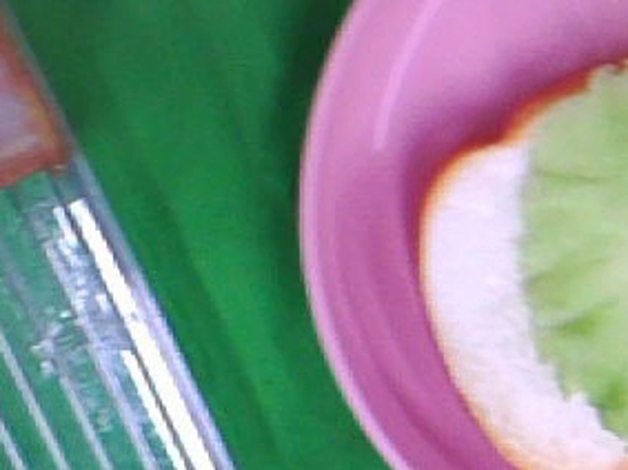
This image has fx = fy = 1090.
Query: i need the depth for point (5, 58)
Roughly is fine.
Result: 11 in
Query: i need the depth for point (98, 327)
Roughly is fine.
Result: 12 in
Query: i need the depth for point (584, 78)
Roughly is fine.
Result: 11 in
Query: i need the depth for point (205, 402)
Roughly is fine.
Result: 12 in
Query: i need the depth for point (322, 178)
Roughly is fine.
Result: 11 in
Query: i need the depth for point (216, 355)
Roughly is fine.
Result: 12 in
